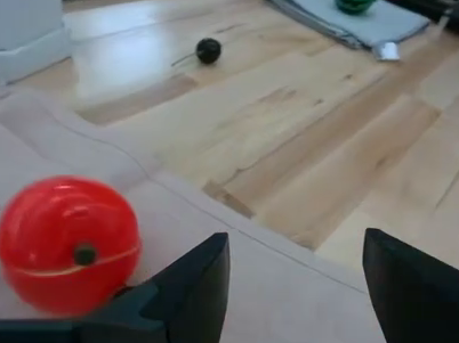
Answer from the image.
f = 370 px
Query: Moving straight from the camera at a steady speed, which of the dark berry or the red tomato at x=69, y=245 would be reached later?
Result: The dark berry
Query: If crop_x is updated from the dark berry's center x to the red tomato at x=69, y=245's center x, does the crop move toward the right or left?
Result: Left
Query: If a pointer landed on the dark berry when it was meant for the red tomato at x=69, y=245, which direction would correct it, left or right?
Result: Left
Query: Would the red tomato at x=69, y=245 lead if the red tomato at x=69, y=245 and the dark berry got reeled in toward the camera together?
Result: Yes
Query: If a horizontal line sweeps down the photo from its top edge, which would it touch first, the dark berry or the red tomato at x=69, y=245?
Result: The dark berry
